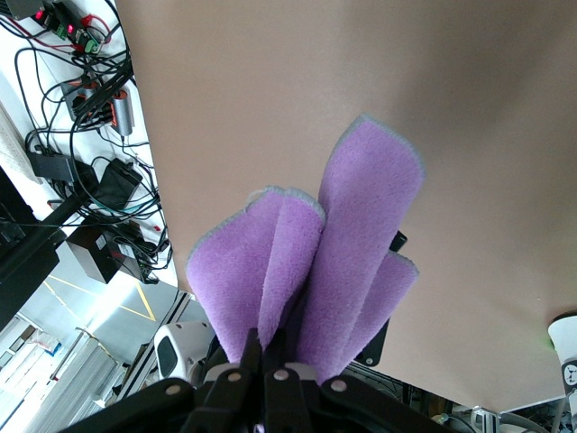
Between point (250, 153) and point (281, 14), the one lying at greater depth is point (250, 153).
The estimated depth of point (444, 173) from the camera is 55.6 cm.
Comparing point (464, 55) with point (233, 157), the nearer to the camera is point (464, 55).
